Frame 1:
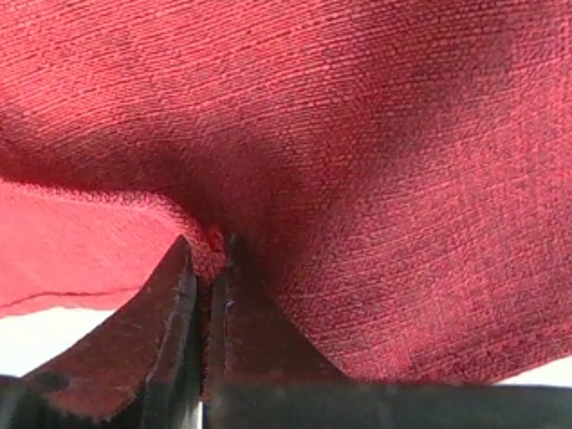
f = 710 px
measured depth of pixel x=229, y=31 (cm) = 12.4
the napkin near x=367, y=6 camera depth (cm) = 11.8
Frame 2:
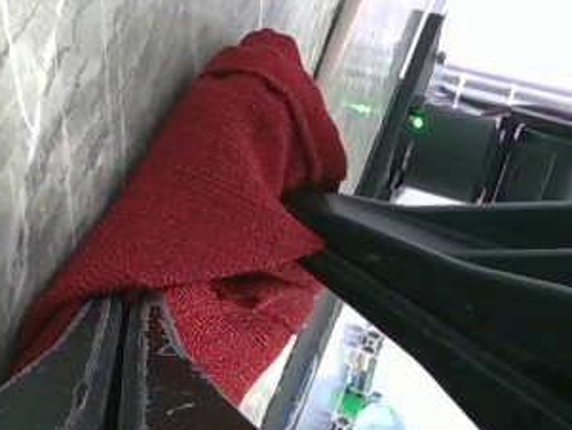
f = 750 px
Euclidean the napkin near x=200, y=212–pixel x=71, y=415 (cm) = 7.0
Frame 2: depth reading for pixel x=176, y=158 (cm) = 14.7
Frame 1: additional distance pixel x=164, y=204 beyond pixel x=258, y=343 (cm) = 6.2
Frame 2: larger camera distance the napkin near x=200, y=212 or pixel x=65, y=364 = napkin near x=200, y=212
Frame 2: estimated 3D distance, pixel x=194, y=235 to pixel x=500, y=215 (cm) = 7.7
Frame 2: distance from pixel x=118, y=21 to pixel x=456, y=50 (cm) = 80.5
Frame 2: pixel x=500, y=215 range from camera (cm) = 18.3
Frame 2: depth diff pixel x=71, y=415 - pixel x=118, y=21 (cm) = -4.8
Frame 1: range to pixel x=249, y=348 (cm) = 8.8
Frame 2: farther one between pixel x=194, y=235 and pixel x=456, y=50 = pixel x=456, y=50
